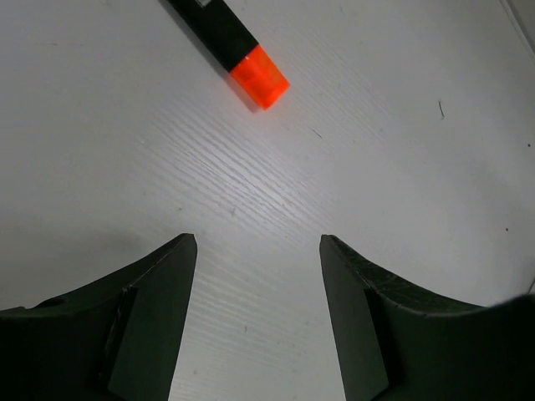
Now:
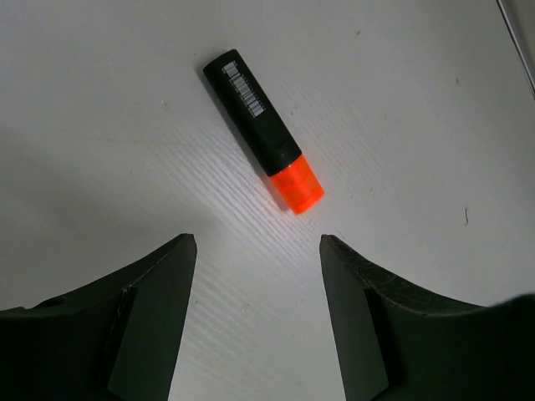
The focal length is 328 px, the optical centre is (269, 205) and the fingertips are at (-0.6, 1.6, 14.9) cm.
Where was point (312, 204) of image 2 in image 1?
[278, 96]
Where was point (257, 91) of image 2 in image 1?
out of view
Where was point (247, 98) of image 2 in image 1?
out of view
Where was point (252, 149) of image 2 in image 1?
[206, 46]
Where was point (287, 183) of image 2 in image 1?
[248, 76]
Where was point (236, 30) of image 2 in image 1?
out of view
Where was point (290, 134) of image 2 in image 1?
[243, 27]
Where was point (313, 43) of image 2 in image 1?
out of view
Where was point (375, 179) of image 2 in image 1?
[341, 73]
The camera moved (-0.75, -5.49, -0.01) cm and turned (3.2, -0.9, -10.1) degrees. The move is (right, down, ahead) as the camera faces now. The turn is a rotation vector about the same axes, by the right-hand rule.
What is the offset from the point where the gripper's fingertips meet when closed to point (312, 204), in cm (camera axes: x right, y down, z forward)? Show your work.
Match in image 1: (278, 96)
Lens distortion: small
Without the rotation = (278, 96) rotated by (-3.2, 0.9, 10.1) degrees = (300, 119)
Disparity in y = 119 − 204 = -85 px
Pixels from centre = 119 − 205 = -86 px
Depth = (focal length × move down − pixels from centre × move ahead) / disparity = (328 × (-5.49) − (-86) × (-0.01)) / (-85) = (-1800.72 − 0.86) / (-85) = -1801.58 / (-85) = 21.2 cm
Right of the camera = (x − centre x) × depth / focal length = (312 − 269) × 21.2 / 328 = 2.8 cm
Down from the camera = (y − centre y) × depth / focal length = (204 − 205) × 21.2 / 328 = -0.1 cm
Offset = (right, down, depth) − fingertips = (2.8, -0.1, 21.2) − (-0.6, 1.6, 14.9) = (3.4, -1.7, 6.3) cm
If I closed now, would that point be between the fingertips? no
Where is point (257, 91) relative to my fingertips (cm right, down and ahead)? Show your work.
Match in image 1: out of view, so can't triangulate
Depth by eye ≈ 18.8 cm
Right of the camera = (x − centre x) × depth / focal length = (257 − 269) × 18.8 / 328 = -0.7 cm
Down from the camera = (y − centre y) × depth / focal length = (91 − 205) × 18.8 / 328 = -6.5 cm
Offset = (right, down, depth) − fingertips = (-0.7, -6.5, 18.8) − (-0.6, 1.6, 14.9) = (-0.1, -8.1, 3.9) cm
If I closed now, would that point be between the fingertips? no
